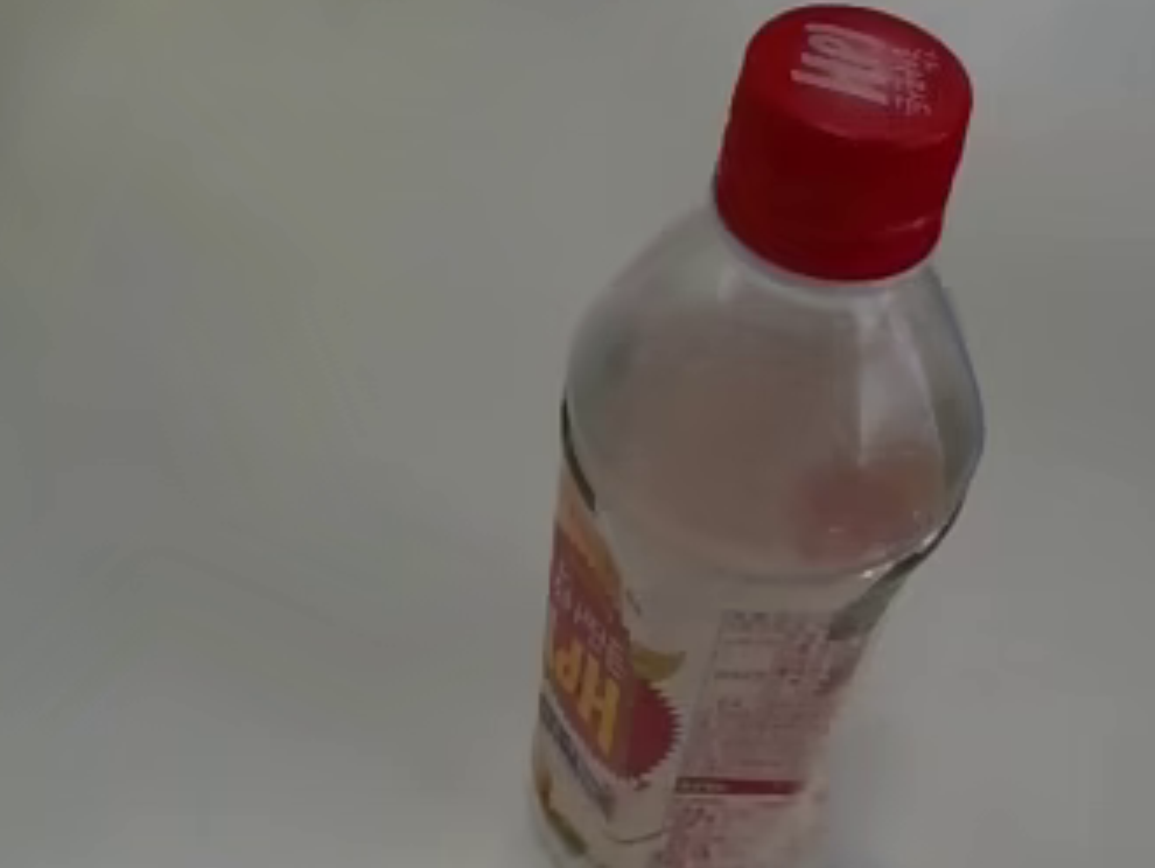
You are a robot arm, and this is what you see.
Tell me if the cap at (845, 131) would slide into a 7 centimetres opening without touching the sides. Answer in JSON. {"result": true}
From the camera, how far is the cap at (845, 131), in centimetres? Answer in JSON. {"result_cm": 16.6}
